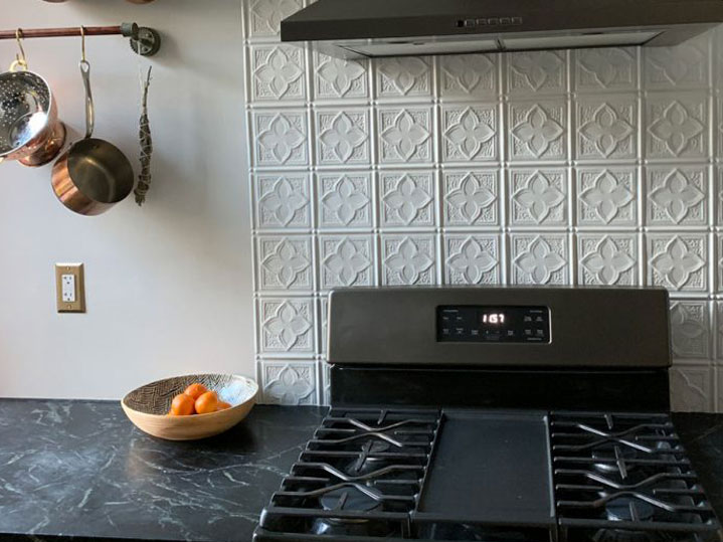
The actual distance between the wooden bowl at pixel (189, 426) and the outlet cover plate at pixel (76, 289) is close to 1.7 feet.
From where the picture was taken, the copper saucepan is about 9.5 feet away.
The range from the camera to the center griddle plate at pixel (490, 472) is 8.1 feet.
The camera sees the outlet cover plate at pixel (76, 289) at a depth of 9.9 feet.
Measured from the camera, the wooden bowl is 8.8 feet away.
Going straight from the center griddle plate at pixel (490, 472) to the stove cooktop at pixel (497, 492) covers 0.3 feet.
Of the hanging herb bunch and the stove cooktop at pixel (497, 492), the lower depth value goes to the stove cooktop.
